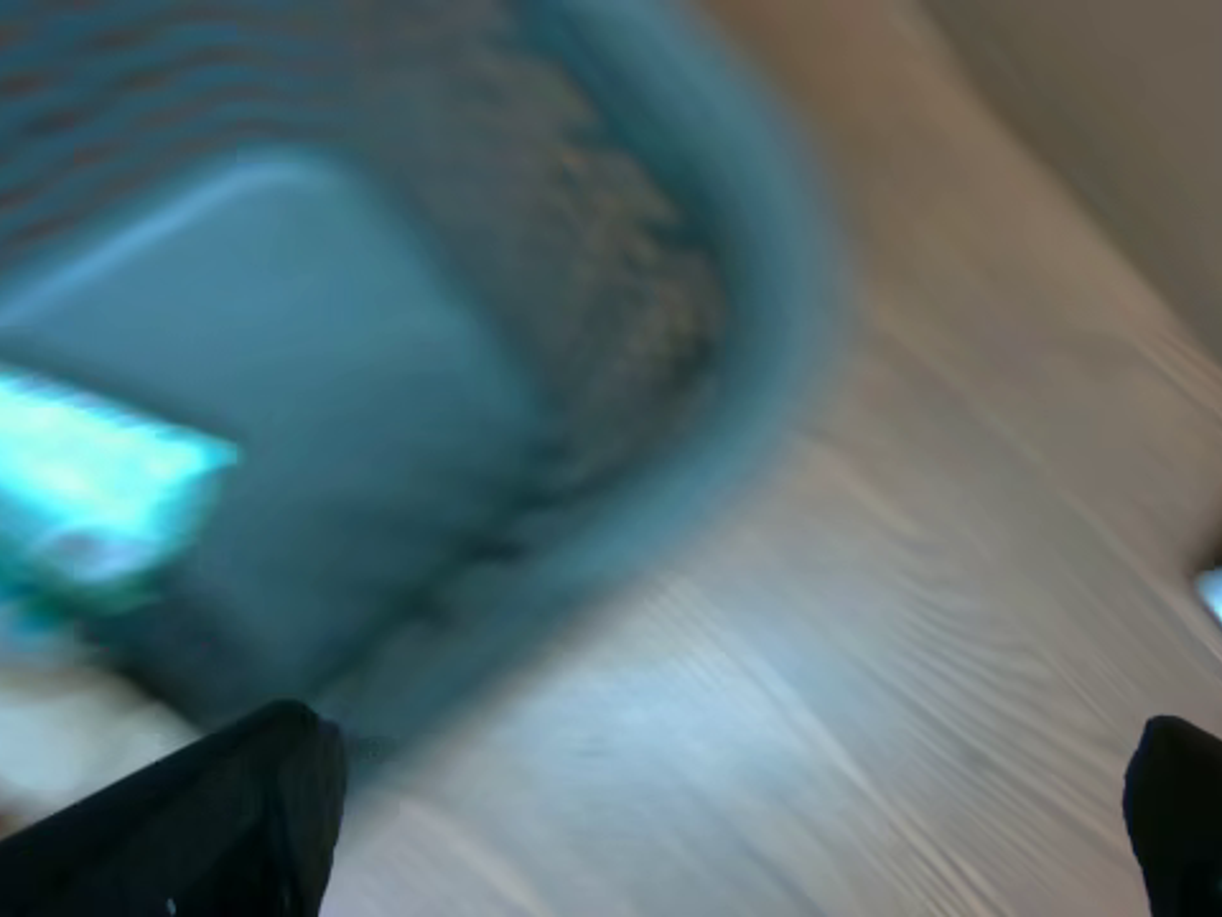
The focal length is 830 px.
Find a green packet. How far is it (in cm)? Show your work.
Location: (67, 482)
Opposite edges: (12, 575), (80, 391)
Size in pixels = √((80 - 12)² + (575 - 391)²) = 196 px
Actual size ≈ 7.9 cm
Distance from the camera = focal length · actual size / size in pixels = 830 · 7.9 / 196 = 33.5 cm
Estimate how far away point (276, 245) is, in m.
0.399
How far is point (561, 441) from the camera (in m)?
0.418
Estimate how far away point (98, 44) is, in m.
0.300
